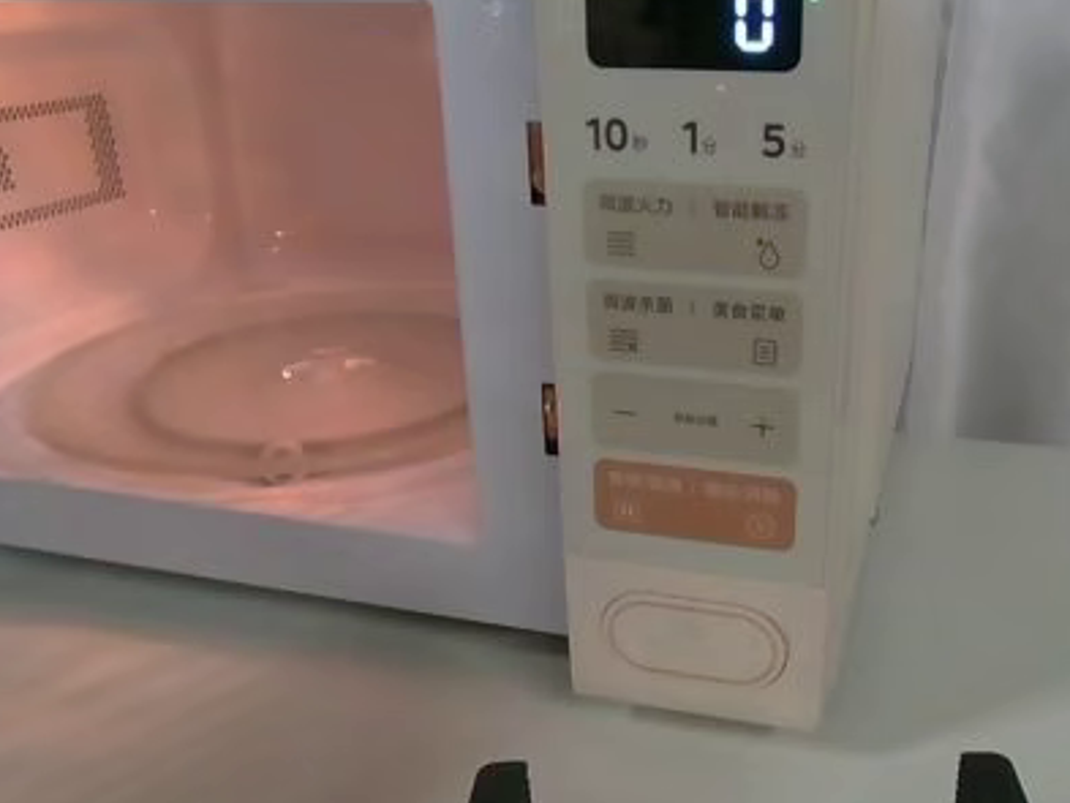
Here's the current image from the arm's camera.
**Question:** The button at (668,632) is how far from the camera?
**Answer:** ~32.6cm

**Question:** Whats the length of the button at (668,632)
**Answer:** ~5.6cm

